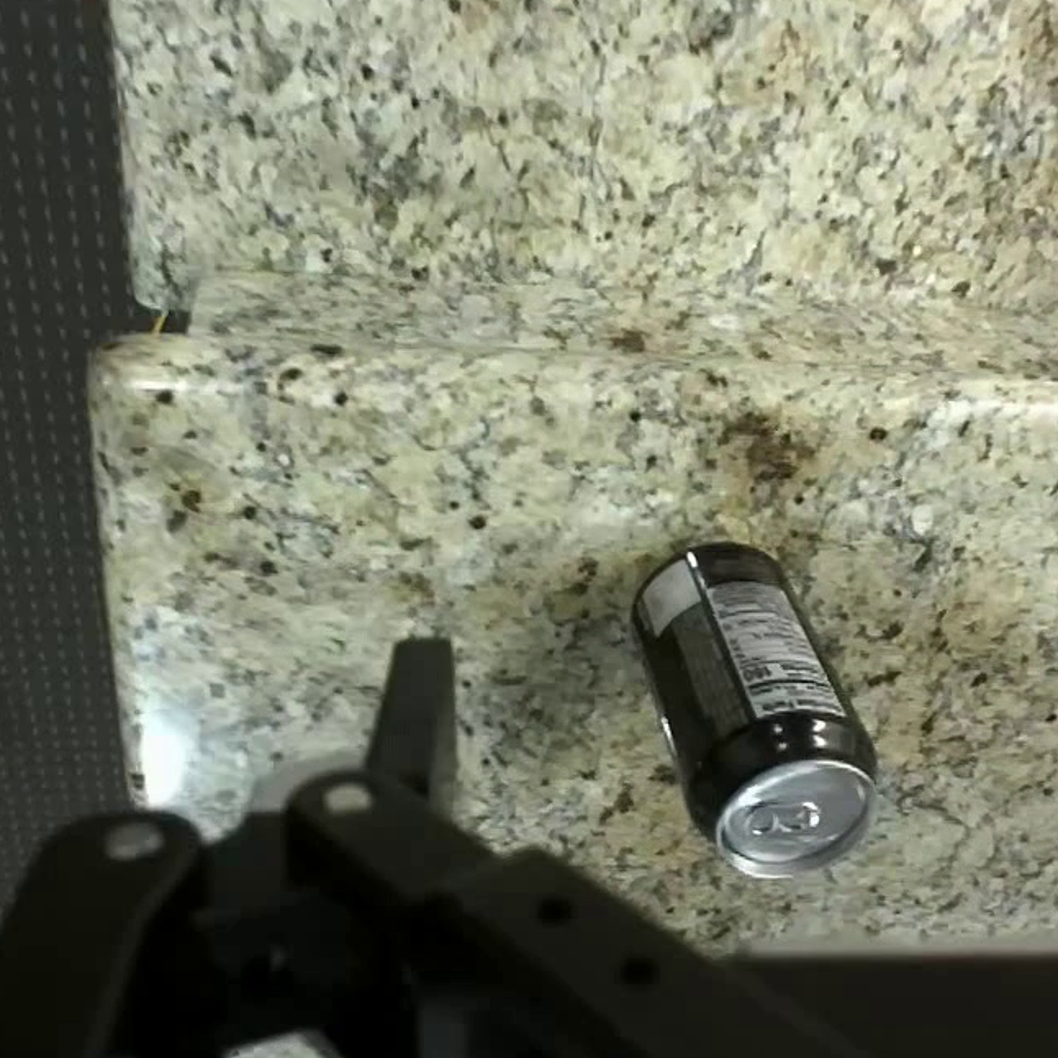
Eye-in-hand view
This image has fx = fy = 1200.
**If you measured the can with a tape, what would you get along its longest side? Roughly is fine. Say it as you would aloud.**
Twelve centimetres

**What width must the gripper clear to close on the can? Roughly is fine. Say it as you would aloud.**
Six centimetres

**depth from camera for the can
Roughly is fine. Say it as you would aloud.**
Thirty-eight centimetres

